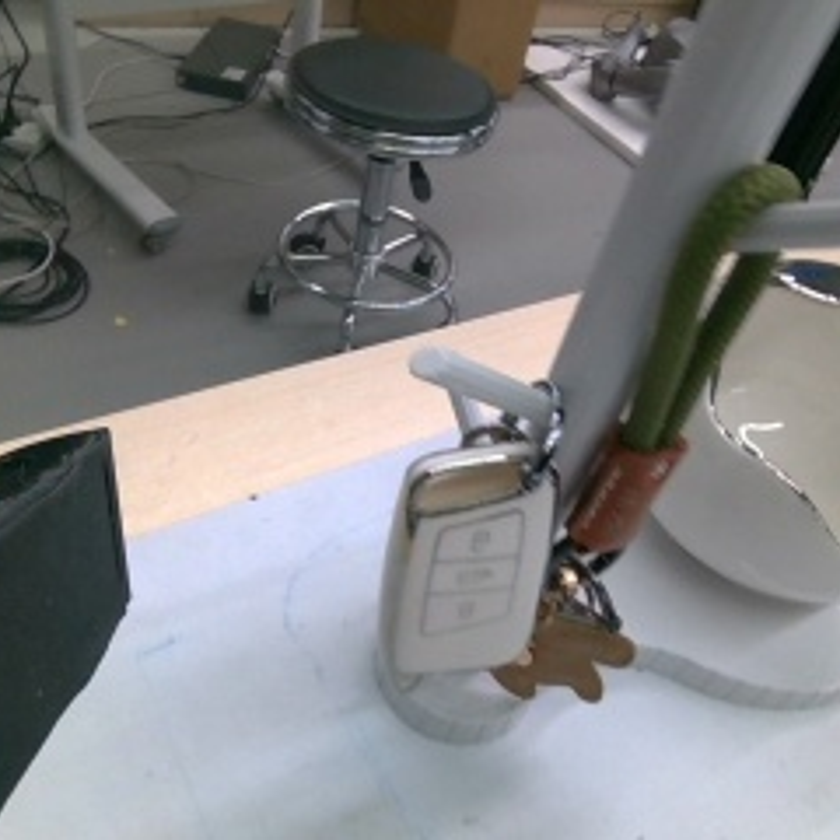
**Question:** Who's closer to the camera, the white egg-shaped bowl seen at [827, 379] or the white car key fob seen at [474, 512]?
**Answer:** The white car key fob is closer to the camera.

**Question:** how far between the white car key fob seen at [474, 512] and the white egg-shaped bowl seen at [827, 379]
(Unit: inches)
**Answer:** The distance is about 8.9 inches.

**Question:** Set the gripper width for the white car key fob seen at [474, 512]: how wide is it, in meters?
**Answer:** About 0.037 meters, judging by the image.

